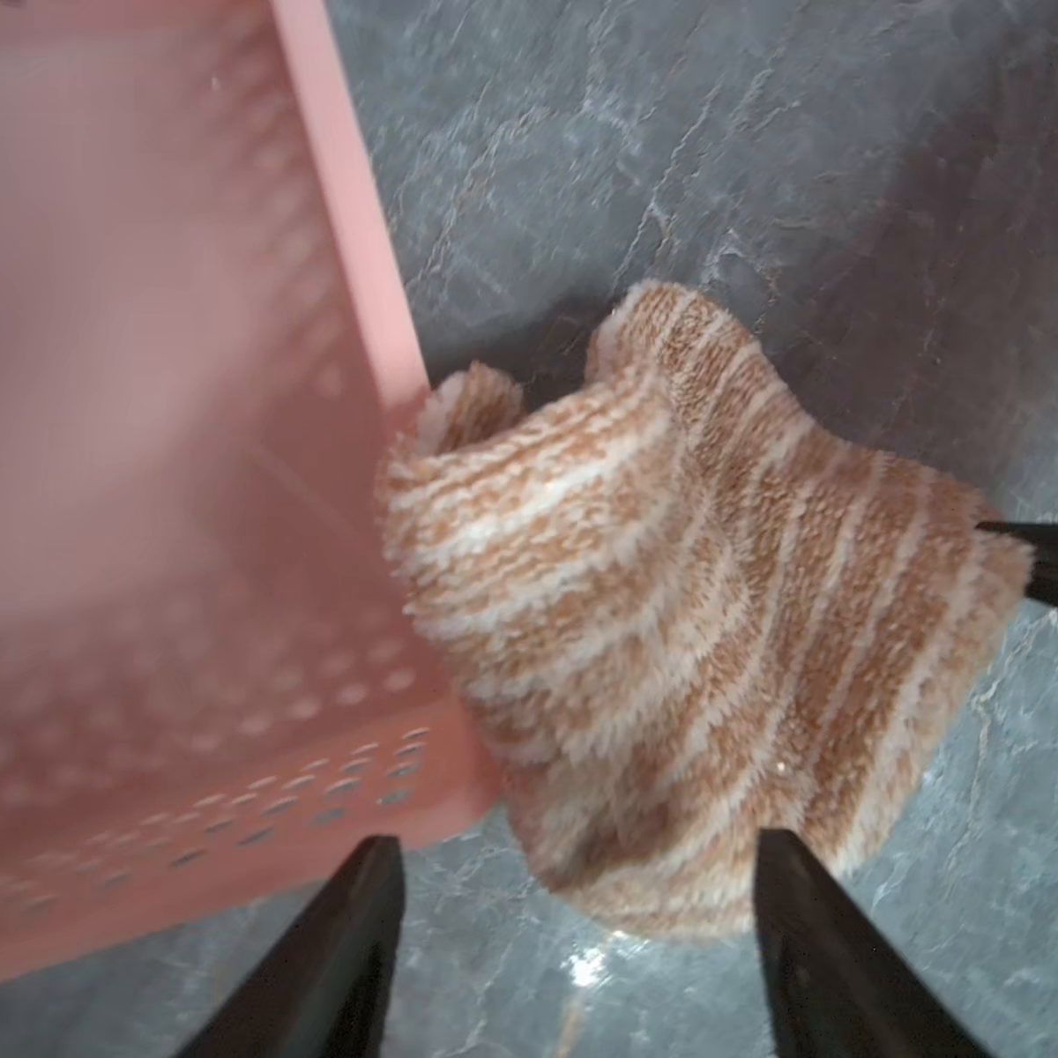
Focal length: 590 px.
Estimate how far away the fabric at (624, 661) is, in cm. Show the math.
Real size ≈ 12.5 cm
Endpoints: (511, 821), (804, 412)
Apparent size = √((804 - 511)² + (821 - 412)²) = 503 px
Depth = focal length × real size / apparent size = 590 × 12.5 / 503 = 14.7 cm
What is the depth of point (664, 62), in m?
0.23
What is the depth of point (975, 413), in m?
0.24
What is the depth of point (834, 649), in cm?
14.6
